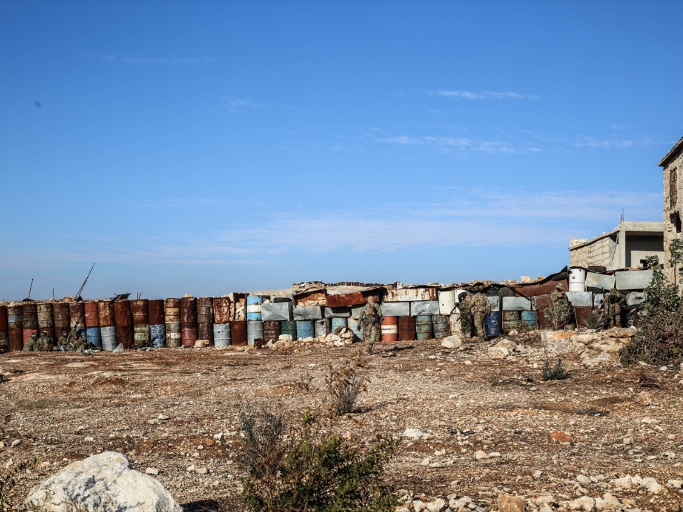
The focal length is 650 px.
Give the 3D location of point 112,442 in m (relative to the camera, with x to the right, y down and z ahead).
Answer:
(-2.48, 2.02, 7.11)

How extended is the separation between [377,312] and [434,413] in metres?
7.20

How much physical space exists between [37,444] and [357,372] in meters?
5.68

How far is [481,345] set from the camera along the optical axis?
14.9 metres

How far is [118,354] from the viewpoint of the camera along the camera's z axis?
1752 cm

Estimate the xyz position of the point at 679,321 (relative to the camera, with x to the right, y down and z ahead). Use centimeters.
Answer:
(579, 112, 1110)

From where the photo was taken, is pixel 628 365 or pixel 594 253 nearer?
pixel 628 365

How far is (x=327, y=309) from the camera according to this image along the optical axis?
62.6 feet

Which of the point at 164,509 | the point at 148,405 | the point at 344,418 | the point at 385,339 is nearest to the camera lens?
the point at 164,509

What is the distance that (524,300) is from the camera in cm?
1769

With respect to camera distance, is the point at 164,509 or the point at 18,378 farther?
the point at 18,378

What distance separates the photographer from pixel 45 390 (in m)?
11.0

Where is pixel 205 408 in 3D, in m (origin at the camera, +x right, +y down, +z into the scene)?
(-1.85, 2.08, 8.90)

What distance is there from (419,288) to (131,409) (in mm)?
10873

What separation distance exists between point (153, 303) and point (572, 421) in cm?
1463

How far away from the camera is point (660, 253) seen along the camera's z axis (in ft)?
70.2

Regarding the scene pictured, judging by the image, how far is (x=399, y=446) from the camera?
648 centimetres

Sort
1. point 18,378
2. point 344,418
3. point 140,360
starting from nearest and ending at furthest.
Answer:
point 344,418 → point 18,378 → point 140,360

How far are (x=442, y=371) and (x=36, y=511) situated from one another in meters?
8.63

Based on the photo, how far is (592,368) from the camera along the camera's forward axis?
11013 millimetres

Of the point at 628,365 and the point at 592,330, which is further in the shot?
the point at 592,330

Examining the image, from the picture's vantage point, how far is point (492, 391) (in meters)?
9.57

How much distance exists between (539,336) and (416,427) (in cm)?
869
